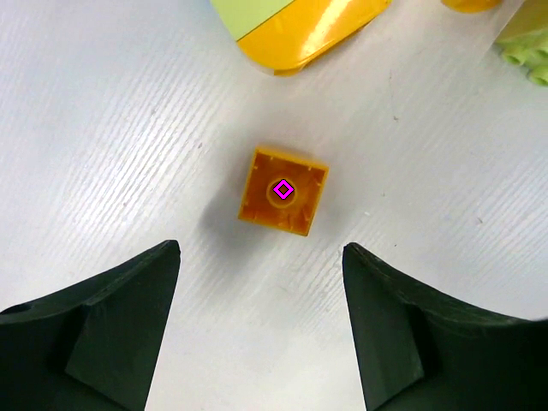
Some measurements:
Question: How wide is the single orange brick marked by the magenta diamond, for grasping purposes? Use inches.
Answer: 1.2 in

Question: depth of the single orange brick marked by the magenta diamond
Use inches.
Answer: 5.6 in

